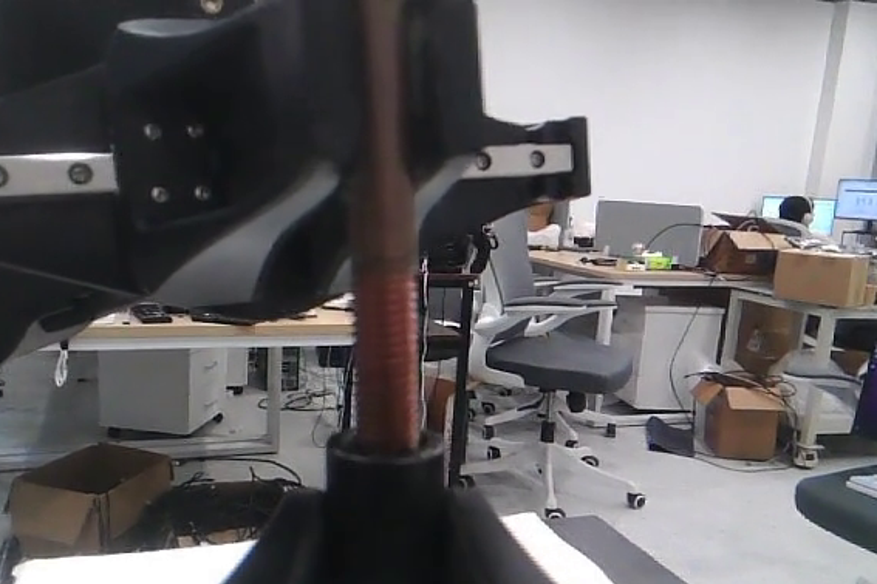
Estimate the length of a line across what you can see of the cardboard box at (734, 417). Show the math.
Real size ≈ 31.7 cm
Edge pixels: (726, 458), (741, 387)
Size in pixels = √((741 - 726)² + (458 - 387)²) = 73 px
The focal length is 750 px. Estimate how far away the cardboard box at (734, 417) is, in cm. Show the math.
Distance = focal length · real size / size in pixels = 750 · 31.7 / 73 = 325.7 cm
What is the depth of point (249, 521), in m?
1.98
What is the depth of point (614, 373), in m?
2.56
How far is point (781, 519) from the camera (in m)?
2.65
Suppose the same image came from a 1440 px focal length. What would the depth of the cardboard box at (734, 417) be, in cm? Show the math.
Distance = focal length · real size / size in pixels = 1440 · 31.7 / 73 = 625.3 cm
